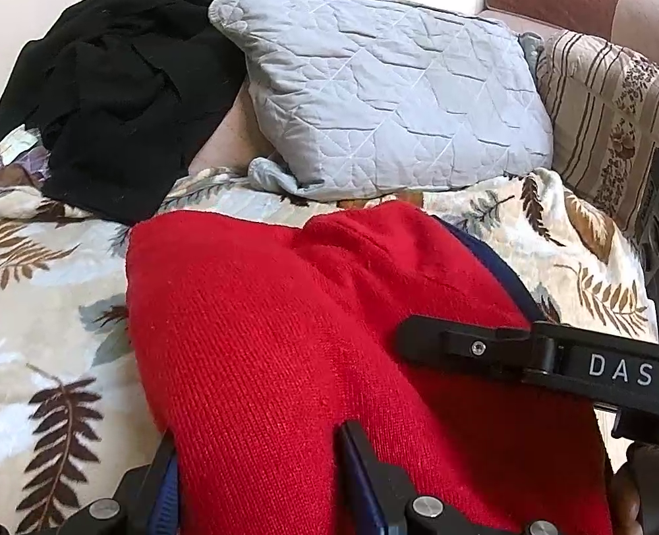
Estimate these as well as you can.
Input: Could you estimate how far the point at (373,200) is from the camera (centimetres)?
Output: 54.1
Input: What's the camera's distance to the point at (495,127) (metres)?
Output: 0.610
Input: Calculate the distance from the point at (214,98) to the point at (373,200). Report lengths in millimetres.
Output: 271
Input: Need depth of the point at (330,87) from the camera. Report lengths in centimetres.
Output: 50.8
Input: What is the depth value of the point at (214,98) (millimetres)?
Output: 539
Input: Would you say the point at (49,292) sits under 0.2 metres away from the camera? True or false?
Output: False.
